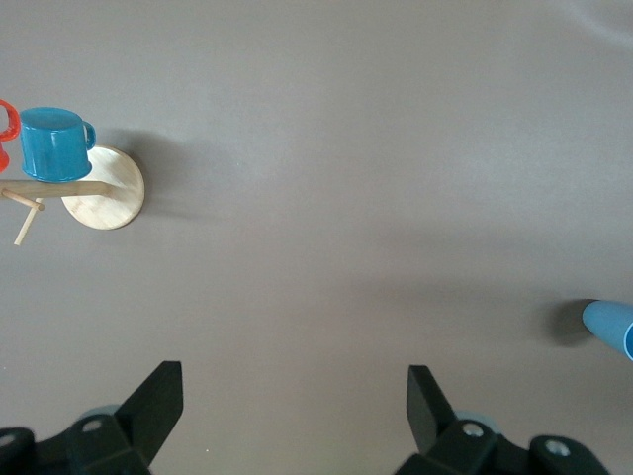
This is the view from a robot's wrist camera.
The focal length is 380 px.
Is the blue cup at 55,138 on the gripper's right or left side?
Left, no doubt.
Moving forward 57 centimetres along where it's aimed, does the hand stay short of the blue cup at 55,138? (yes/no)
no
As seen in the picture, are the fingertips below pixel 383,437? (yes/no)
No.
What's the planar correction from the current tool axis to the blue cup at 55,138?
Move the gripper 29.7 centimetres left and 15.8 centimetres up.
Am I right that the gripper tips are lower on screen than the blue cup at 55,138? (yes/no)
Yes.
